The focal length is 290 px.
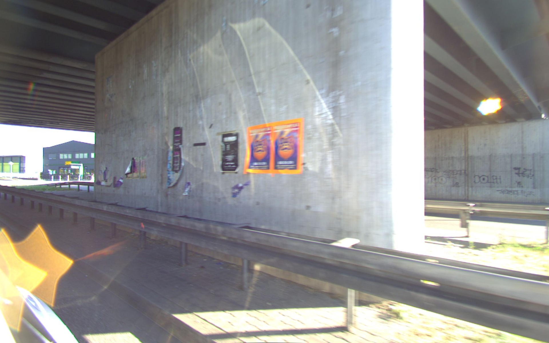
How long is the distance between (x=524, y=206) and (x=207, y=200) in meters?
6.74

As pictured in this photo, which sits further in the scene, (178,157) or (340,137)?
(178,157)

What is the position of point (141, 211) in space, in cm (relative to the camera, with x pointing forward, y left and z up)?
(611, 275, -85)

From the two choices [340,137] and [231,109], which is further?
[231,109]

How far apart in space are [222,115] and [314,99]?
165 centimetres

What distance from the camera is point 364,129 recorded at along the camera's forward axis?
2.99 m

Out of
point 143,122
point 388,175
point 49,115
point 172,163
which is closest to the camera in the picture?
point 388,175

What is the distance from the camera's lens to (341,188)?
3146mm

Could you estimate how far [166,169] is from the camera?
221 inches

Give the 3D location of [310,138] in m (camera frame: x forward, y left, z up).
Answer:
(3.40, -0.48, 0.37)

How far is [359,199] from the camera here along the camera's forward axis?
2998mm

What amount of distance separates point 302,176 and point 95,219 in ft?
23.1

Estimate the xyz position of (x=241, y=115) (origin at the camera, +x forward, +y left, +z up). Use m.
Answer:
(4.18, 0.42, 0.78)

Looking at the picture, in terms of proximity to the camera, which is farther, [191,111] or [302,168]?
[191,111]

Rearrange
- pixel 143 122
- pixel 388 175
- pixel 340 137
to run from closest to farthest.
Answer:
pixel 388 175
pixel 340 137
pixel 143 122

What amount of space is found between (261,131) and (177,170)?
213cm

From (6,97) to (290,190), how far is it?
1690cm

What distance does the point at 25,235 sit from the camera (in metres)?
7.13

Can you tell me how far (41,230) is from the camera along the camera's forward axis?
711cm

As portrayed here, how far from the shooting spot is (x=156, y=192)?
572 centimetres

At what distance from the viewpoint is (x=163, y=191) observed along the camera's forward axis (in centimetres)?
564

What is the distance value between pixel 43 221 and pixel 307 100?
911 centimetres

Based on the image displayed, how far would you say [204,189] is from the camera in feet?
15.4
